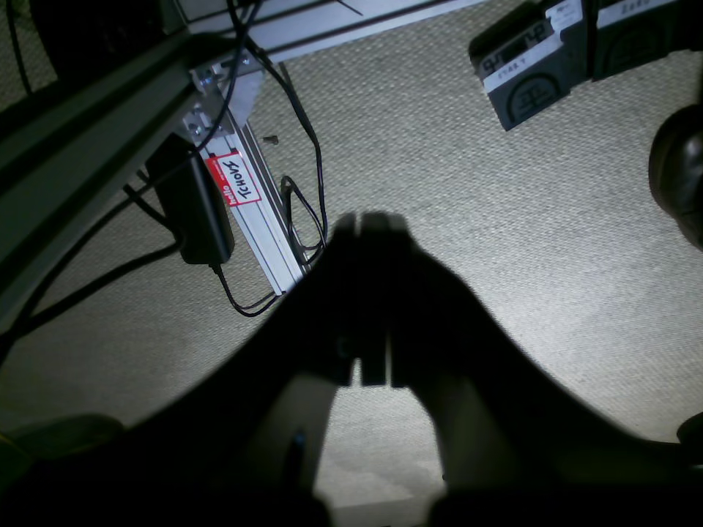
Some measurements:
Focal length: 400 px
Q: Find the depth of pixel column 543, row 121. Round it.
A: Approx. 0.58 meters
Q: Estimate depth: the red-and-white label seen at column 234, row 180. Round it.
A: Approx. 0.57 meters
Q: Which is at a greater distance from the camera, pixel column 517, row 210 or pixel column 648, row 43?
A: Pixel column 517, row 210
Q: In this picture, how far from the camera is pixel column 416, row 94? Round it.
A: Approx. 0.56 meters
